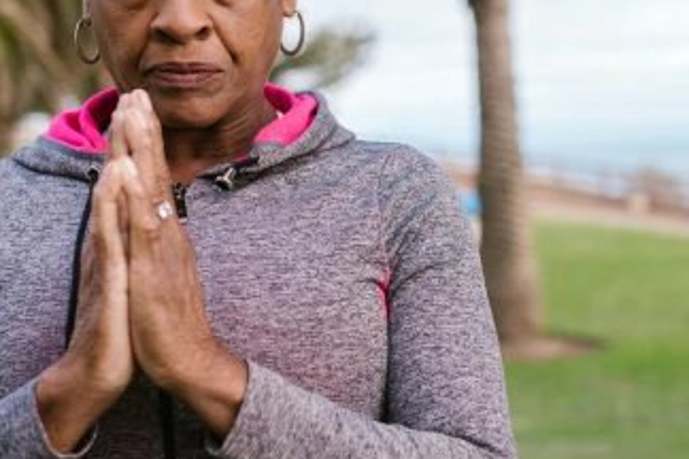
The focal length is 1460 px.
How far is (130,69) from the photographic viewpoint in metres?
1.69

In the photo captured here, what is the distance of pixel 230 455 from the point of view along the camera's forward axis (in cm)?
143

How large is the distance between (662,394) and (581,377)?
1055 mm

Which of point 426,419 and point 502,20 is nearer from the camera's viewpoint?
point 426,419

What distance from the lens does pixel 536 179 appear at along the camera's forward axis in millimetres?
44001

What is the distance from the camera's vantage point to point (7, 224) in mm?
1695

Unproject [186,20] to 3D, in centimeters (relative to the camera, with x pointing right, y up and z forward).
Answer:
(-18, 23, 164)

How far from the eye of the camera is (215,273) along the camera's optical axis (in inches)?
64.3

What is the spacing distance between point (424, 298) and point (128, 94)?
40 centimetres

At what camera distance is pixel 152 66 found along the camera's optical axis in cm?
168

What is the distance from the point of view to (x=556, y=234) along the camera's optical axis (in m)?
32.6

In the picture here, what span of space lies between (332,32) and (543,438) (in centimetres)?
2541

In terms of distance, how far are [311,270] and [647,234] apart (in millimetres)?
32051

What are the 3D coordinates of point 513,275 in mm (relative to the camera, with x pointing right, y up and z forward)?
(2217, -599, 19049)

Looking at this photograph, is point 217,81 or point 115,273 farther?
point 217,81

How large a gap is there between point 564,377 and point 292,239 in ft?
53.8

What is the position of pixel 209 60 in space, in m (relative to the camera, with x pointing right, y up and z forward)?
(-0.15, 0.19, 1.68)

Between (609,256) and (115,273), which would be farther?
(609,256)

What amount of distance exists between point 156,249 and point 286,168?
1.13 feet

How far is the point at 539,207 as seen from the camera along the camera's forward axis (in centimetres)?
3938

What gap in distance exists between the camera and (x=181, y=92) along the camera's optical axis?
169 centimetres

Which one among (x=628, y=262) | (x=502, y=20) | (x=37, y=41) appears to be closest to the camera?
(x=37, y=41)

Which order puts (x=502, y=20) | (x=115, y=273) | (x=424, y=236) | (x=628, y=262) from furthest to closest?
(x=628, y=262), (x=502, y=20), (x=424, y=236), (x=115, y=273)
